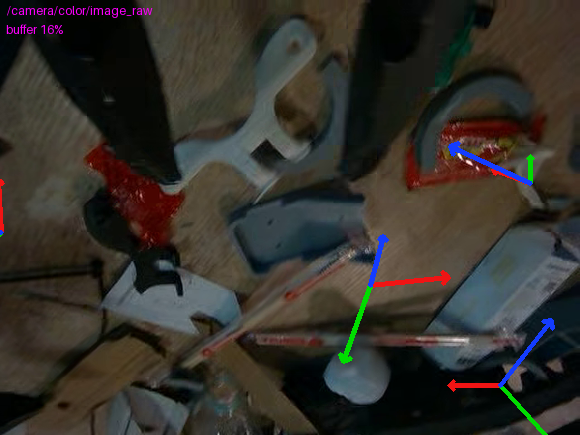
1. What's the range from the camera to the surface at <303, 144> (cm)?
20.0
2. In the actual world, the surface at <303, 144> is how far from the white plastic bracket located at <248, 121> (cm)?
3.3
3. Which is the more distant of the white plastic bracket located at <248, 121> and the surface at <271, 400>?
surface at <271, 400>
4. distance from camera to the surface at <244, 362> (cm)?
28.6
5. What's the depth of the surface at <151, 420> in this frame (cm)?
30.7
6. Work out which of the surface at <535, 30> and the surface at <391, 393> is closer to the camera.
surface at <535, 30>
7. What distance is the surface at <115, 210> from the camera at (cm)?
20.8
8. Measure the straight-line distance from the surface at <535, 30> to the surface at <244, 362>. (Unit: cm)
27.8
